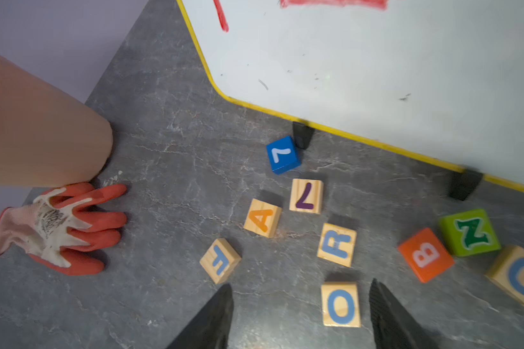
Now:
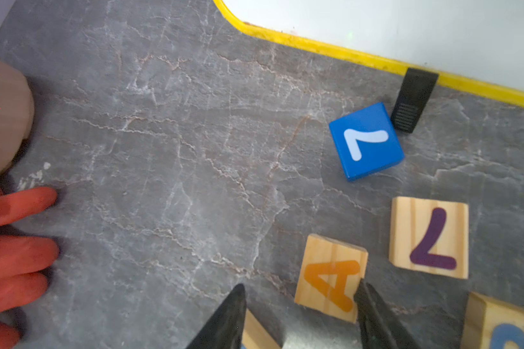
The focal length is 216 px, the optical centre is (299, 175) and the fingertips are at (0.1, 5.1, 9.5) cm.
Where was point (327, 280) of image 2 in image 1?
[258, 218]
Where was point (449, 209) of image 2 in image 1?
[313, 183]
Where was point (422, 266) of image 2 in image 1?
[300, 209]
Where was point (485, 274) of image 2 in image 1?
[334, 214]
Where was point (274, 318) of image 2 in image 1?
[238, 244]
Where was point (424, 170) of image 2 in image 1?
[311, 167]
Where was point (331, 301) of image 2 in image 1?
[259, 227]
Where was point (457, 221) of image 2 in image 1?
[315, 188]
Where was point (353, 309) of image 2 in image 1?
[267, 231]
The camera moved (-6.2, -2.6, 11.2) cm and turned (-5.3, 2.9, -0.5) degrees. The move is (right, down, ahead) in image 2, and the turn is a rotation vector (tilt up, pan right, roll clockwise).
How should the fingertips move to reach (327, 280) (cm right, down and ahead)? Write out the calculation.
Same point in image 1: (258, 218)
Lens distortion: small
Corrected for the turn = (258, 218) rotated by (5.3, -2.9, 0.5) degrees = (247, 197)
Parallax in y = 197 - 280 = -83 px
Pixels from centre = 197 - 175 = 22 px
Depth = (focal length * move down - pixels from centre * move ahead) / parallax = (216 * (-2.6) - 22 * 11.2) / (-83) = (-561.6 - 246.4) / (-83) = -808 / (-83) = 9.7 cm
Right of the camera ≈ 1.2 cm
Down from the camera ≈ 4.4 cm
From the fingertips = (right, down, depth) - fingertips = (1.2, 4.4, 9.7) - (0.1, 5.1, 9.5) = (1.1, -0.7, 0.2) cm
Between the fingers? yes
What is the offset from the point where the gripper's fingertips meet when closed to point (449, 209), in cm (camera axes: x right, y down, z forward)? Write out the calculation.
Same point in image 1: (313, 183)
Lens distortion: small
Corrected for the turn = (313, 183) rotated by (5.3, -2.9, 0.5) degrees = (302, 163)
Parallax in x = 302 - 449 = -147 px
Pixels from centre = 302 - 299 = 3 px
Depth = (focal length * move right - pixels from centre * move ahead) / parallax = (216 * (-6.2) - 3 * 11.2) / (-147) = (-1339.2 - 33.6) / (-147) = -1372.8 / (-147) = 9.3 cm
Right of the camera = (x - centre x) * depth / focal length = (449 - 299) * 9.3 / 216 = 6.5 cm
Down from the camera = (y - centre y) * depth / focal length = (209 - 175) * 9.3 / 216 = 1.5 cm
From the fingertips = (right, down, depth) - fingertips = (6.5, 1.5, 9.3) - (0.1, 5.1, 9.5) = (6.4, -3.6, -0.2) cm
Between the fingers? no
